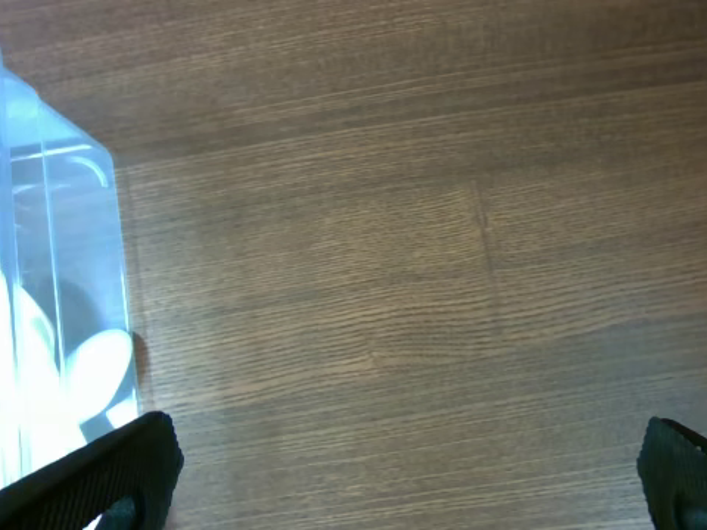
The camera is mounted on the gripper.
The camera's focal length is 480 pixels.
How far must the arm move sideways so the gripper is aligned with the container at column 37, row 359 (meters)? Return JSON. Positive means right.
Answer: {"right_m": -0.191}
how far do I still have to push forward to be even with the container at column 37, row 359
In meters, please. Return JSON.
Answer: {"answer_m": 0.127}
